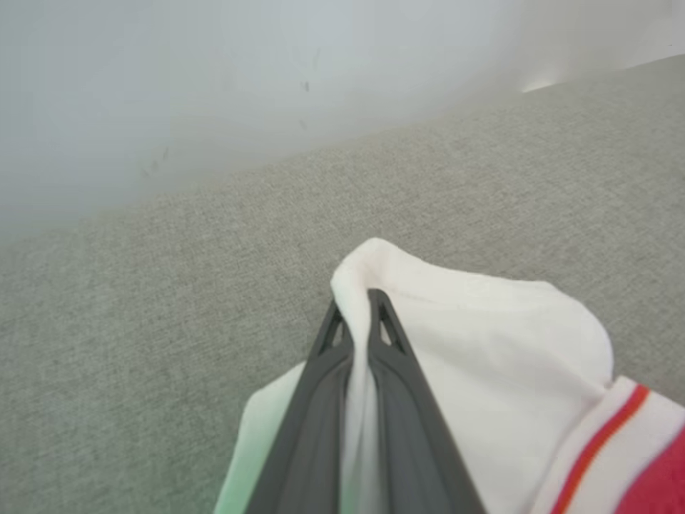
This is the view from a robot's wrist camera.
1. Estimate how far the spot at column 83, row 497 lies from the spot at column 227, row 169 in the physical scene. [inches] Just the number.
16.3
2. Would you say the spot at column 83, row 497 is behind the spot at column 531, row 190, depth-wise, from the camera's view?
no
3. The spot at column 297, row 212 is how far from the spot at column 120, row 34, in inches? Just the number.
10.9
